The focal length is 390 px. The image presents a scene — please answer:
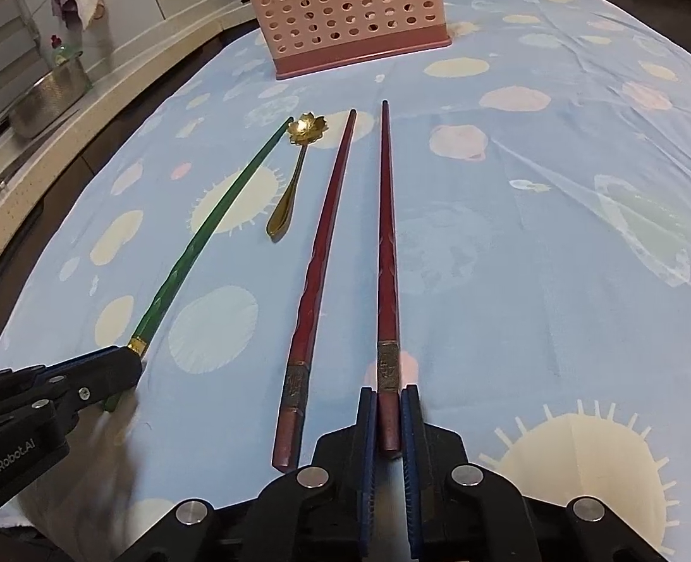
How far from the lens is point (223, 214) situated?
0.229 meters

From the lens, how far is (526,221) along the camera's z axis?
0.158 meters

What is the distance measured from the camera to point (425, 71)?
0.290 m

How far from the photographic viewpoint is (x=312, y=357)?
14.6cm

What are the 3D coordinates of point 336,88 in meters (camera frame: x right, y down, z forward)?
(-0.012, -0.165, 0.308)

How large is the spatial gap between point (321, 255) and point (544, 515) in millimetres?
141

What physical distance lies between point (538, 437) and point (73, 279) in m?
0.311

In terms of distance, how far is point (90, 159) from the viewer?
0.485 meters

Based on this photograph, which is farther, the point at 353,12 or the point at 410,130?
the point at 353,12

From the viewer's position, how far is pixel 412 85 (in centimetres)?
27.7

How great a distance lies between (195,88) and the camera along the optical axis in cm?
46.5

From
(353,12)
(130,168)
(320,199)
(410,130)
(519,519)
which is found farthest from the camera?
(130,168)

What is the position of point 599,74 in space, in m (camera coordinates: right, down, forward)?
(0.196, -0.171, 0.234)

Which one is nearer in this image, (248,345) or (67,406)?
(67,406)

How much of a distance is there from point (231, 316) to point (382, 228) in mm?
79

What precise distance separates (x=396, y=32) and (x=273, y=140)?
0.180 metres

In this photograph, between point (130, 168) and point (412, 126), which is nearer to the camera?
point (412, 126)

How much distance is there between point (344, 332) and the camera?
14.9 cm

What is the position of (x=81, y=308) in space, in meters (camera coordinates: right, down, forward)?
(-0.180, 0.015, 0.221)

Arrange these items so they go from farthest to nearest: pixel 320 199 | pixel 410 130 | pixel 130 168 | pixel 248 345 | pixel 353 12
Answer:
1. pixel 130 168
2. pixel 353 12
3. pixel 410 130
4. pixel 320 199
5. pixel 248 345

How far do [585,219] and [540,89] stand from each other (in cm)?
14.1

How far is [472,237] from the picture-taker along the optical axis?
0.162 m

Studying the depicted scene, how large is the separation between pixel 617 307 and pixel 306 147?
0.681 ft
